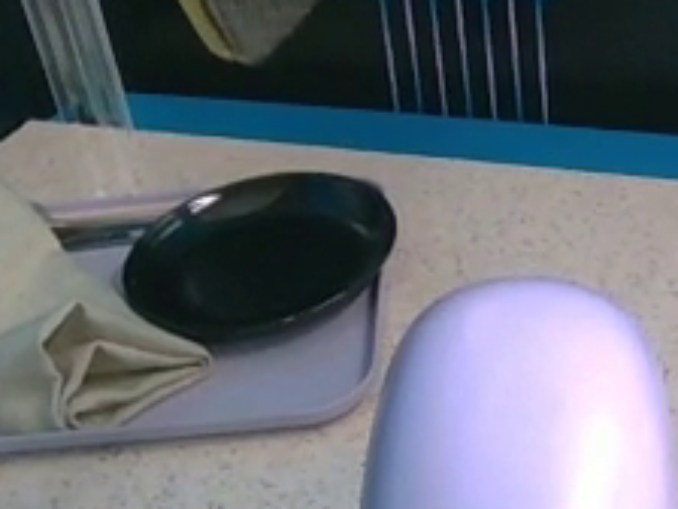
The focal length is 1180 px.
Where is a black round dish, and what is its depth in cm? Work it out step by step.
Pixel: (252, 262)
Endpoints: (122, 293), (394, 220)
Span in the image = sqrt((394 - 122)^2 + (293 - 220)^2) = 282 px
Physical span: about 14.9 cm
Distance from the camera = focal length * physical span / span in the image = 1180 * 14.9 / 282 = 62.3 cm
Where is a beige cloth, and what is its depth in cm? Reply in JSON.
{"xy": [4, 340], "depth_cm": 54.4}
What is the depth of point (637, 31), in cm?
74.2
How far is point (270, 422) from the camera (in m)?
0.547
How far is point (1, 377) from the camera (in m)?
0.542
